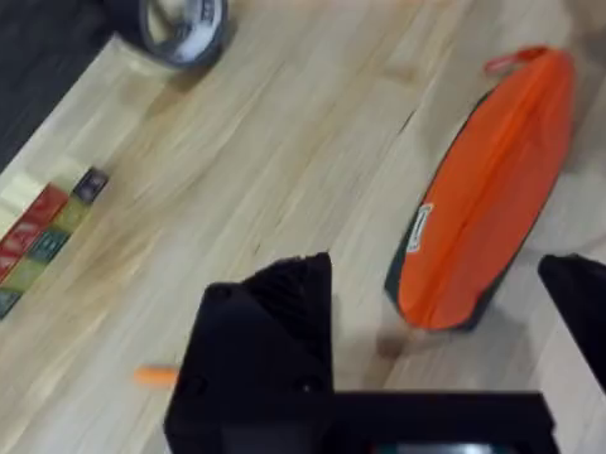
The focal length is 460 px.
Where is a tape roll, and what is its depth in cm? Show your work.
Location: (174, 30)
Endpoints: (119, 34), (222, 34)
Size in pixels = 222 − 119 = 103 px
Actual size ≈ 9.1 cm
Depth = focal length × actual size / size in pixels = 460 × 9.1 / 103 = 40.6 cm
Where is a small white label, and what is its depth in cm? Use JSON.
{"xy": [413, 246], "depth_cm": 34.2}
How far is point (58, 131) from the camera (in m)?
0.448
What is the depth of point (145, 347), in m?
0.375
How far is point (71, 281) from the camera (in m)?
0.399
